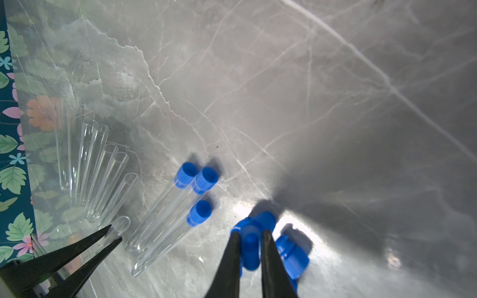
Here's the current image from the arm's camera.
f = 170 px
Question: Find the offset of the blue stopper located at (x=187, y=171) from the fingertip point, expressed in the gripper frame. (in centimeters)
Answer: 5.0 cm left, 0.7 cm up and 5.4 cm forward.

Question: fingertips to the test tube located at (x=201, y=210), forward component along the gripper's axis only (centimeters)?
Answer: 3.8 cm.

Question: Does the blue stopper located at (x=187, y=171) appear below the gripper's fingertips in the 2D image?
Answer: No.

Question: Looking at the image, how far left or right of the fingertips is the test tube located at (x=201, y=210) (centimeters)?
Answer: 3.8 cm left.

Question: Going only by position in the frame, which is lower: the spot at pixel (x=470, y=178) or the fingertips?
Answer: The fingertips.

